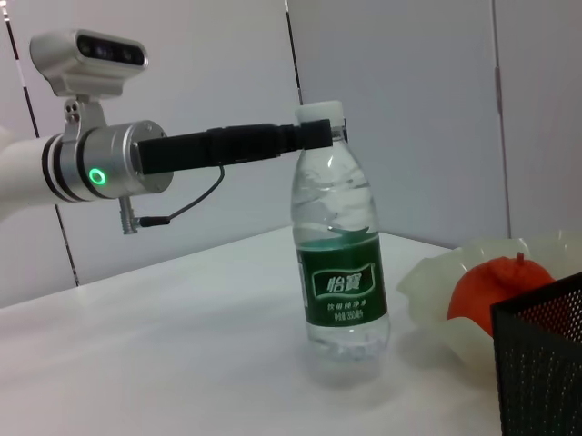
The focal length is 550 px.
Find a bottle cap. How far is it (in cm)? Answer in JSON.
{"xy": [330, 111], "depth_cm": 36.9}
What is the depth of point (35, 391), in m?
0.488
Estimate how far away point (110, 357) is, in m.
0.535
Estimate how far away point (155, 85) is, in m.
0.812
